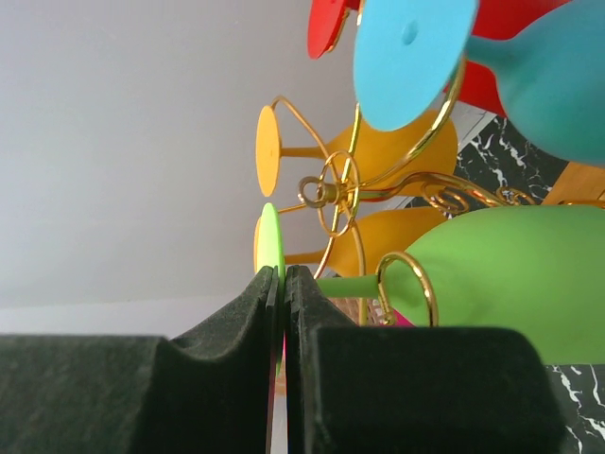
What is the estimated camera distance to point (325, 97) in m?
0.49

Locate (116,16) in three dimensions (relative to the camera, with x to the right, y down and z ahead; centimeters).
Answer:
(-18.6, -21.3, 36.6)

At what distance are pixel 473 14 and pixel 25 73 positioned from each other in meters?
0.47

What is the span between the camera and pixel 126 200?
628mm

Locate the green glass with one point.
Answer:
(510, 284)

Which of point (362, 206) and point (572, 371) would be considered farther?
point (362, 206)

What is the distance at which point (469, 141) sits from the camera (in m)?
0.55

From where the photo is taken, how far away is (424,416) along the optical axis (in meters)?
0.03

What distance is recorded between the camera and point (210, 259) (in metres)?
0.87

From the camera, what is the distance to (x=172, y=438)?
4.3 centimetres

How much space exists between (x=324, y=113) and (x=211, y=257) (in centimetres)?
48.0

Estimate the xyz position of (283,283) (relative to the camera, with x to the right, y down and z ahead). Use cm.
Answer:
(-0.7, 1.9, 13.6)

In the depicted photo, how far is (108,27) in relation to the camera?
374mm

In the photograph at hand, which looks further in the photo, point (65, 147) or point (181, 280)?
point (181, 280)

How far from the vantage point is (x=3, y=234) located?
0.65 metres

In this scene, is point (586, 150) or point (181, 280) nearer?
point (586, 150)

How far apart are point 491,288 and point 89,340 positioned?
15.4cm

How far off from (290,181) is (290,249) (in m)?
0.27
